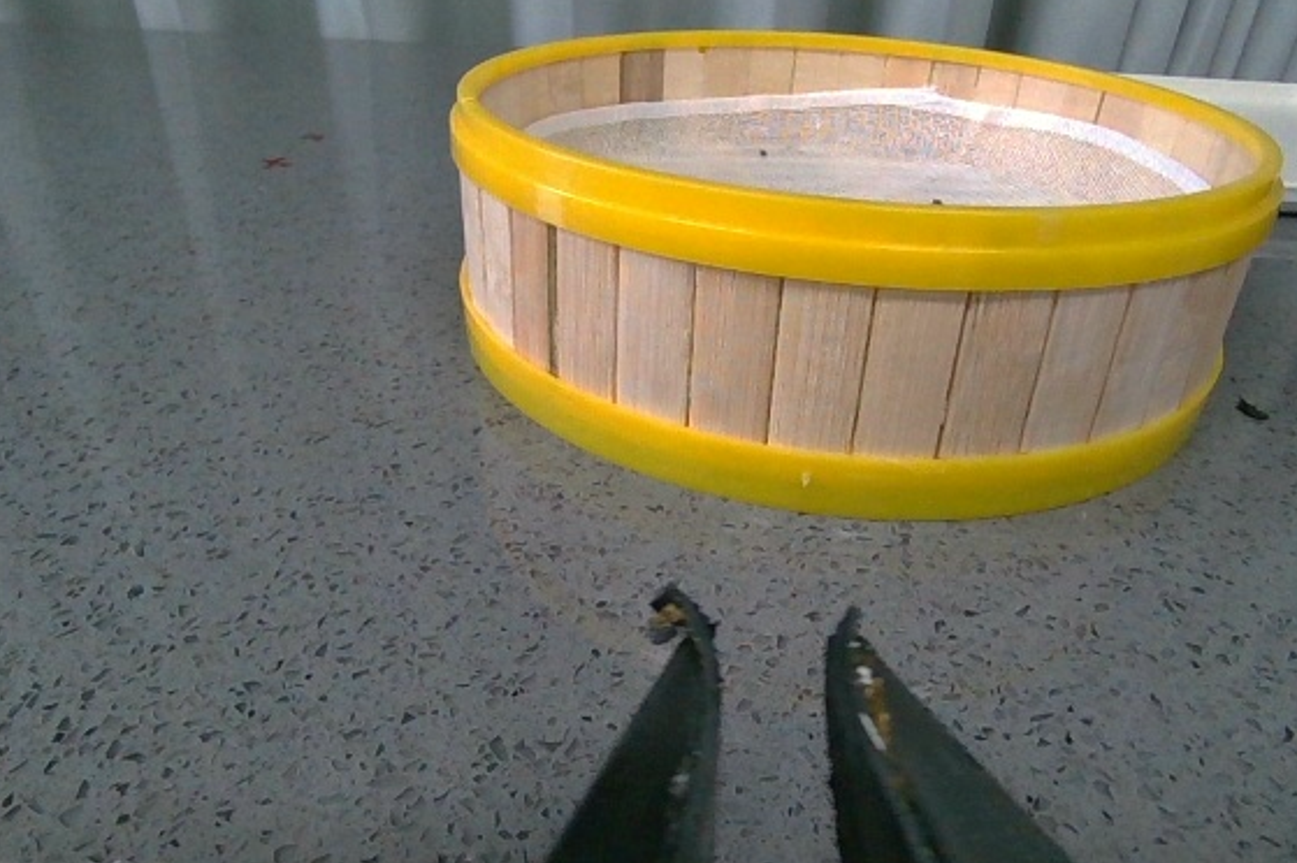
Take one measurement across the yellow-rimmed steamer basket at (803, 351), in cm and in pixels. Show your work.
Real size: about 17.8 cm
Edge pixels: (467, 235), (1228, 315)
Size in pixels = sqrt((1228 - 467)^2 + (315 - 235)^2) = 765 px
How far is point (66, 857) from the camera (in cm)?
12.5
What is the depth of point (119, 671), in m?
0.15
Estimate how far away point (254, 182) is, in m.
0.39
